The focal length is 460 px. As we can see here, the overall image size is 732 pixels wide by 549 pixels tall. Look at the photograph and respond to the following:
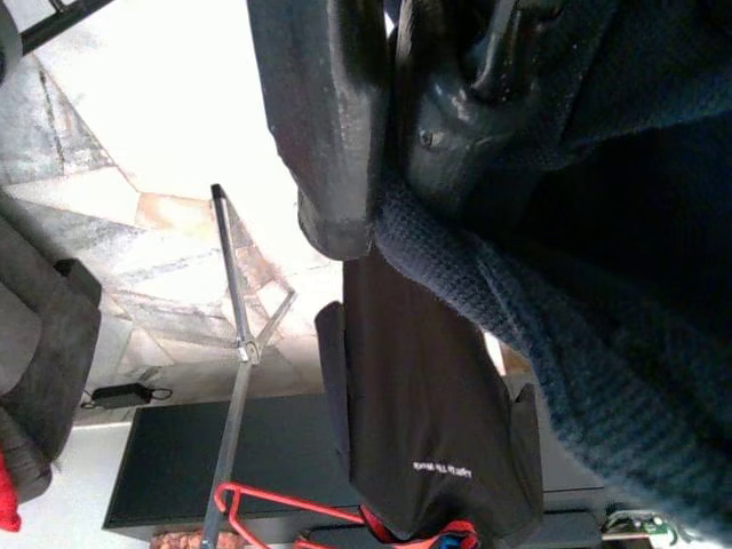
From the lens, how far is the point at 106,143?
0.919 m

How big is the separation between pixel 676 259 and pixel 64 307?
1.253 metres

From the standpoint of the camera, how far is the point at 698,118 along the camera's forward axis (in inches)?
2.66

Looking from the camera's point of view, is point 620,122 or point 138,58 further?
point 138,58

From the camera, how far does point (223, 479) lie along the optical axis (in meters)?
0.769

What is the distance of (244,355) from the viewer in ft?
3.018

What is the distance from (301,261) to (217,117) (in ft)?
1.418

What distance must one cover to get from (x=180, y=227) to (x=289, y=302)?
0.354 metres

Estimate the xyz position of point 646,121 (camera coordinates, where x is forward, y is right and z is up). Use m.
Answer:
(0.067, 0.042, 0.024)

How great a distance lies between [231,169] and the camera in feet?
3.184

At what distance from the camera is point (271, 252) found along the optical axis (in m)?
1.172

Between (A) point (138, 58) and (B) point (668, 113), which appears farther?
(A) point (138, 58)

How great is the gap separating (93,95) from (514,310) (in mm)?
1009

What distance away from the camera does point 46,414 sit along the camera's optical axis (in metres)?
0.995

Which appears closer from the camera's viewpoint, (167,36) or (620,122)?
(620,122)

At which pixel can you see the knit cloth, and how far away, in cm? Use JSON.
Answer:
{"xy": [539, 309], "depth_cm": 6.0}

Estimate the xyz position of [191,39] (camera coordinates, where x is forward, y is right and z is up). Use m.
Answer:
(0.775, -0.293, 0.420)

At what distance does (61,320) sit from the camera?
1.061m
